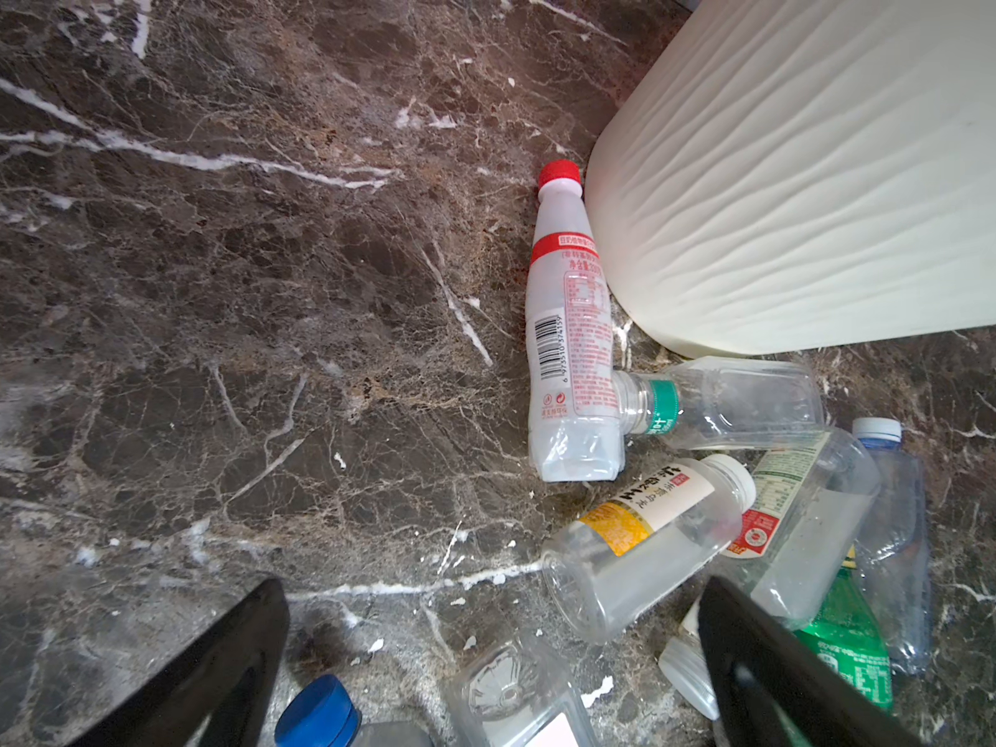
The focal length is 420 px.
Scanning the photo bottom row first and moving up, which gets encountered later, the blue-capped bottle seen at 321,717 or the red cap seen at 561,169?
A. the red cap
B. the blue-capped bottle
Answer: A
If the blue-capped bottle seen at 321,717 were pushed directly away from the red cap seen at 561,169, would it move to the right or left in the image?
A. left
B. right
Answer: A
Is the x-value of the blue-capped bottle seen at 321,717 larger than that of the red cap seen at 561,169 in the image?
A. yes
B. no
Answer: B
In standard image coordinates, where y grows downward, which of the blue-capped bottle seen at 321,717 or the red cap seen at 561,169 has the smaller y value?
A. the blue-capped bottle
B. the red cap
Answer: B
